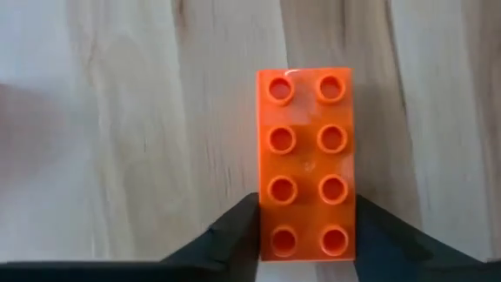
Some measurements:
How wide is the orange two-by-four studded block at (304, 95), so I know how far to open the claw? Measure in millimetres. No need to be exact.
About 31 mm.
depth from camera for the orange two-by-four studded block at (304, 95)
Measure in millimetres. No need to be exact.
About 93 mm.
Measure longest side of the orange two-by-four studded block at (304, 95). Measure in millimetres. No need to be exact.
About 62 mm.
